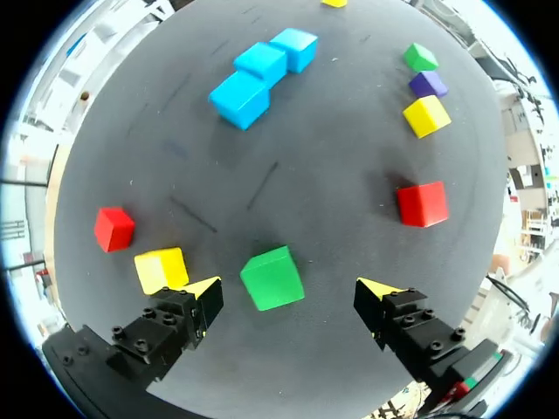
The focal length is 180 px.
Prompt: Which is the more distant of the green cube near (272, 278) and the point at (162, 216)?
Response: The point at (162, 216) is farther.

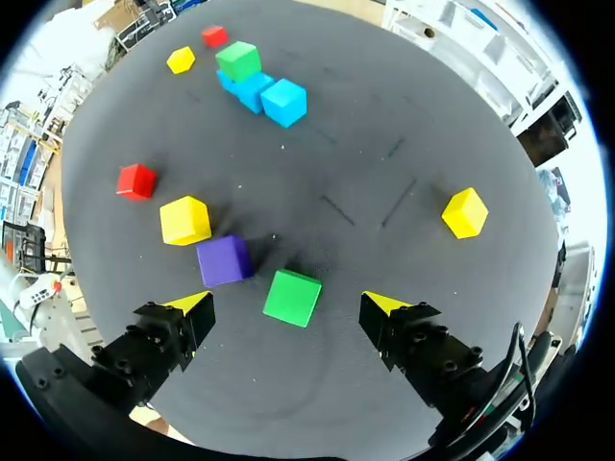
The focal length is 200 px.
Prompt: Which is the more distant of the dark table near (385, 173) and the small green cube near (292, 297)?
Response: The dark table is farther.

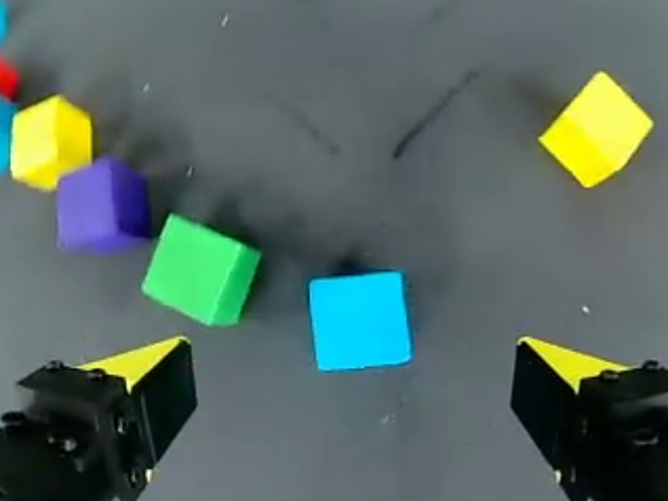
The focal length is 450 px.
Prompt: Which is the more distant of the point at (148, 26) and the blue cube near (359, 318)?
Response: The point at (148, 26) is farther.

